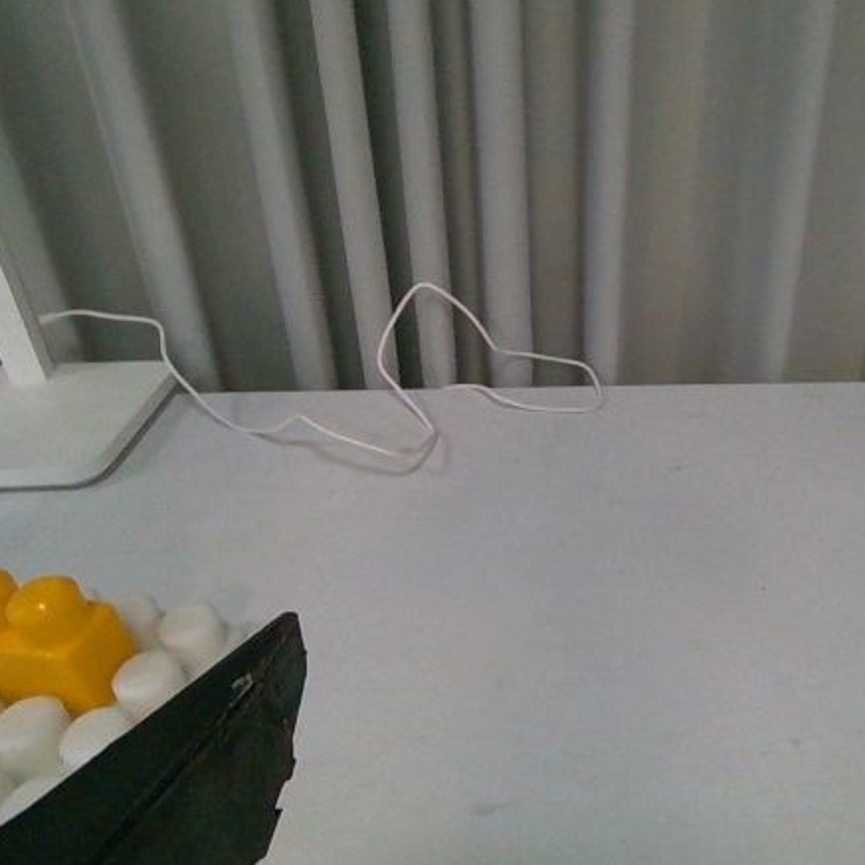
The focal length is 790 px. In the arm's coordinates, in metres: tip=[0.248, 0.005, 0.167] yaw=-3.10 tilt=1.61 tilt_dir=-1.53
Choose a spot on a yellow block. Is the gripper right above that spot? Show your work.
Yellow block: at (24, 640)
Where the gripper would land: below the picture
Error right in the picture ~ -0.217 m
Error up in the picture ~ 0.158 m
Picture right, in the arm's axes = (cos(yaw), sin(yaw)) = (cos(-3.10), sin(-3.10)) = (-0.999, -0.042)
Picture up, in the arm's axes = (-sin(yaw), cos(yaw)) = (0.042, -0.999)
Move = error right * picture right + error up * picture up = -0.217 * (-0.999, -0.042) + 0.158 * (0.042, -0.999) = (0.223, -0.149) m
Goal = tip + move = (0.248, 0.005) + (0.223, -0.149) = (0.471, -0.144) m
Length of the move = sqrt(0.223**2 + (-0.149)**2) = 0.268 m
Lined up (within 0.02 m)? 0.268 >= 0.02, so no
